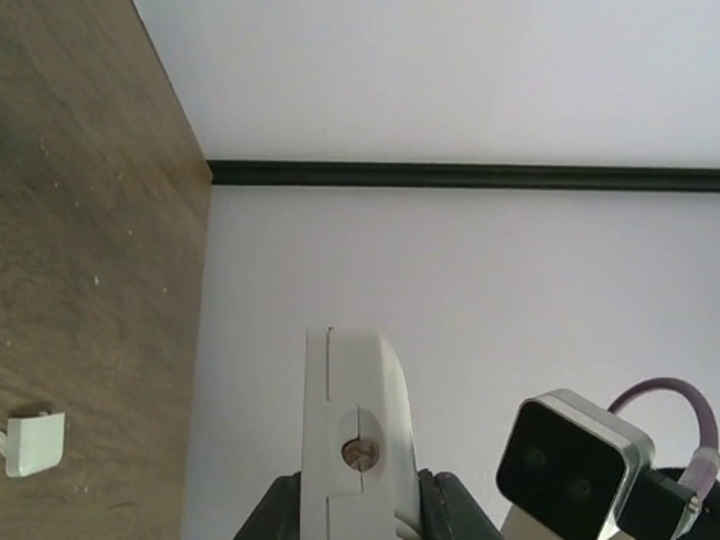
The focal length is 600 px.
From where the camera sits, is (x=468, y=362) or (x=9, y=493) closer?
(x=9, y=493)

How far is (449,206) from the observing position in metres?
0.931

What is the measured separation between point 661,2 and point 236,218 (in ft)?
2.010

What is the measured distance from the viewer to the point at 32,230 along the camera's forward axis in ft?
1.290

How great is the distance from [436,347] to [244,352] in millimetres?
273

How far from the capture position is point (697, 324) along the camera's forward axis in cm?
87.1

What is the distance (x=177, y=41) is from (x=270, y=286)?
1.164ft

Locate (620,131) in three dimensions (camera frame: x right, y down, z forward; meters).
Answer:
(0.367, -0.195, 0.844)

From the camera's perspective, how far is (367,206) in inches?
36.55

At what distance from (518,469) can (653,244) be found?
0.810 metres

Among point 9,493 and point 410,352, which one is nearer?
point 9,493

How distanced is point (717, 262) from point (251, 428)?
73.9 centimetres

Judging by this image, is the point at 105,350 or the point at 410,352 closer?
the point at 105,350

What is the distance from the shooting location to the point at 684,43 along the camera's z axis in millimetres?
678

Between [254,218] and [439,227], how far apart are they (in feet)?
0.925

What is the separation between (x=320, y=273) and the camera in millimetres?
889

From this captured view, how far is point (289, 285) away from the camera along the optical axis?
2.889 feet

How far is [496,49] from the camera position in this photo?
0.689 meters

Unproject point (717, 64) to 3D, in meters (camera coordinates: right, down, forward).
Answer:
(0.426, -0.244, 0.712)

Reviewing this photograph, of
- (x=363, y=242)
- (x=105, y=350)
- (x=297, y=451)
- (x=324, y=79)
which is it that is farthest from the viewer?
(x=363, y=242)

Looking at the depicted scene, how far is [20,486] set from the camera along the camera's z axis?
14.68 inches

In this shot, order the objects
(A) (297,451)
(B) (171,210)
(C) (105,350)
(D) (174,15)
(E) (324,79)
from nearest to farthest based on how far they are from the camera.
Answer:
(C) (105,350) < (D) (174,15) < (B) (171,210) < (E) (324,79) < (A) (297,451)

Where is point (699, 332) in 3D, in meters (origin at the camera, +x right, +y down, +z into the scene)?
(0.500, 0.092, 0.868)
